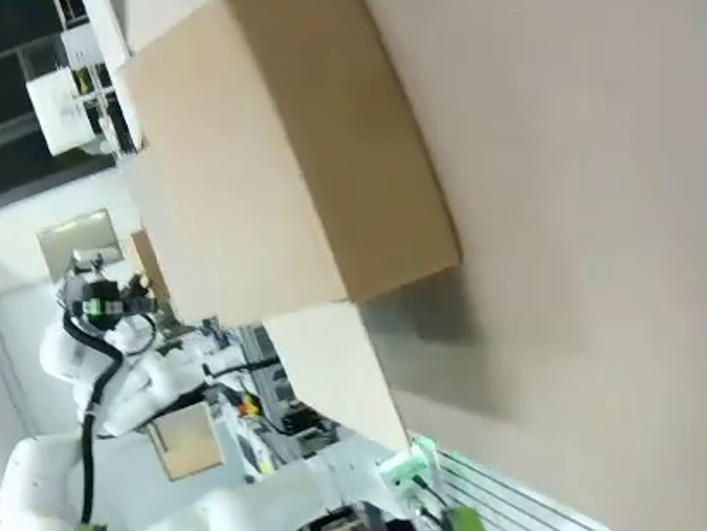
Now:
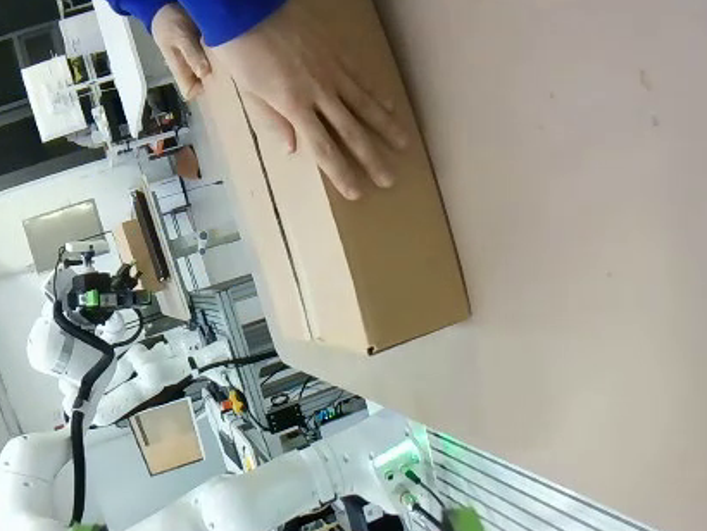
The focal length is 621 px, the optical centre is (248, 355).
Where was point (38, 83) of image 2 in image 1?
[44, 96]
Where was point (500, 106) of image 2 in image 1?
[466, 112]
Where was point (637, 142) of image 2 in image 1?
[602, 146]
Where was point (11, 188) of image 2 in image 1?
[23, 201]
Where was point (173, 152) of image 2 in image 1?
hidden
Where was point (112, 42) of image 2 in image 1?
[110, 54]
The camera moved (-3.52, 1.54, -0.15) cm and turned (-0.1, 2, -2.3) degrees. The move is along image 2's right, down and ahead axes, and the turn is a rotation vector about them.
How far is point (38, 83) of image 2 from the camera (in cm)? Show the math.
In image 1: (44, 96)
Lens distortion: too large to triangulate
Depth ≈ 481.0 cm
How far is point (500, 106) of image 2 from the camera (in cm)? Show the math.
In image 1: (466, 112)
Lens distortion: too large to triangulate
Depth ≈ 37.7 cm
